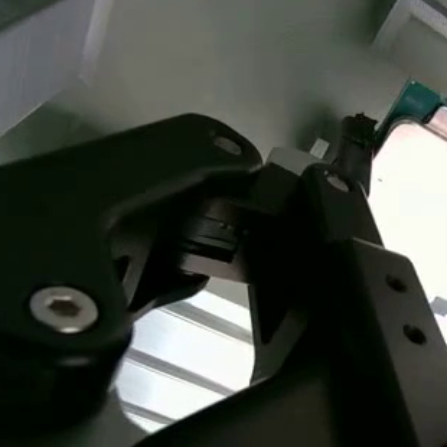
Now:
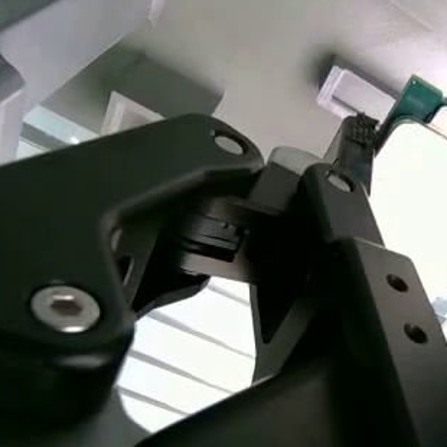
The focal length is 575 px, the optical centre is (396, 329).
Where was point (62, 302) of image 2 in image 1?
on the gripper
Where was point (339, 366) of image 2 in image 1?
on the gripper
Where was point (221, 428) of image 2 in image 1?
on the gripper
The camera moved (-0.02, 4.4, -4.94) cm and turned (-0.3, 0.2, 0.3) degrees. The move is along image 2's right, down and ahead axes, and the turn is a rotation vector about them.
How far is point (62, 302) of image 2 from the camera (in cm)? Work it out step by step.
In image 1: it moves with the camera, so can't triangulate
Estimated depth ≈ 6.3 cm
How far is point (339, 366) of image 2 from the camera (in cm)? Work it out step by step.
In image 1: it moves with the camera, so can't triangulate
Estimated depth ≈ 8.4 cm
